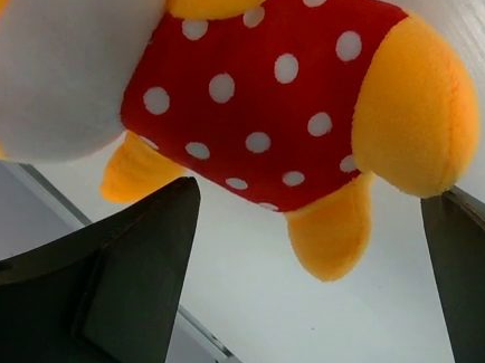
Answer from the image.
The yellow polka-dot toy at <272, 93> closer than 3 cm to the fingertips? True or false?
False.
